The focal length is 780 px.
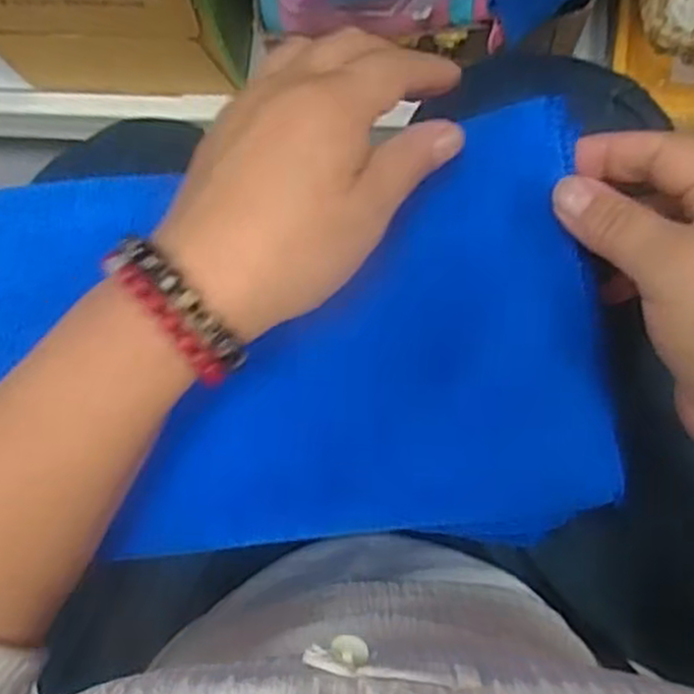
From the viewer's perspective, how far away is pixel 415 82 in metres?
0.310

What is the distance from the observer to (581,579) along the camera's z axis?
373mm

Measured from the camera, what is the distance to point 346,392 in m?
0.348

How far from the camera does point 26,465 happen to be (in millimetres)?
251

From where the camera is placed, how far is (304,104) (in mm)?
274

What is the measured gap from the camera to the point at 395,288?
0.343 metres

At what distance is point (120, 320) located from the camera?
258 mm

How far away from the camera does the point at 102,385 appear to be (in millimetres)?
254

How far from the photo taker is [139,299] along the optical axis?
10.20 inches
